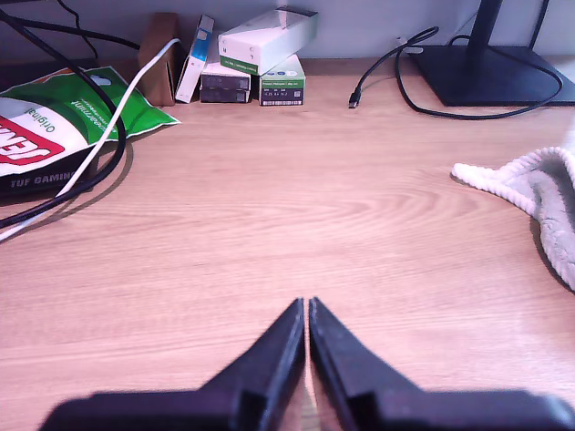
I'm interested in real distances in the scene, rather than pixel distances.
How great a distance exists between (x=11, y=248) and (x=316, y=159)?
0.243m

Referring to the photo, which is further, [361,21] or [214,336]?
[361,21]

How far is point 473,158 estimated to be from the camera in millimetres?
379

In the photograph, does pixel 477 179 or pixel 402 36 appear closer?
pixel 477 179

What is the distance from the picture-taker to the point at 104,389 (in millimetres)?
209

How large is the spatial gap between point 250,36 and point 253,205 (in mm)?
219

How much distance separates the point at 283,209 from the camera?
0.320m

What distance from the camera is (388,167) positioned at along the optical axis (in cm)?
36.5

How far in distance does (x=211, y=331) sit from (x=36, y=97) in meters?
0.308

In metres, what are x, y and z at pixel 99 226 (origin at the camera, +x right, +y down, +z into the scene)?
(-0.135, 0.008, 0.300)

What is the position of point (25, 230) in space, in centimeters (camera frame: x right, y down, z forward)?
(-18.6, 1.0, 29.6)

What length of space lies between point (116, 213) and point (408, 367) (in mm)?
229

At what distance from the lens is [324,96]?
47.3cm

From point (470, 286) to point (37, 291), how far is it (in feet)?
0.891

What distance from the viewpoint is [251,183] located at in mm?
344

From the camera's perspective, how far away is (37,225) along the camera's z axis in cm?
30.0

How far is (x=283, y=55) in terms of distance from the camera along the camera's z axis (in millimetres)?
472

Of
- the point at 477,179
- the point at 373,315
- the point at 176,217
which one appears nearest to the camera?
the point at 373,315

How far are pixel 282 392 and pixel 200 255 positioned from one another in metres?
0.203

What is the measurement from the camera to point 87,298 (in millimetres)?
252

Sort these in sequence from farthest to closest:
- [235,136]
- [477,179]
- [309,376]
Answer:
[235,136], [477,179], [309,376]

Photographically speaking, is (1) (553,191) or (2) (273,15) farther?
(2) (273,15)

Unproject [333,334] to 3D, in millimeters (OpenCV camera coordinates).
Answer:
(11, 30, 102)
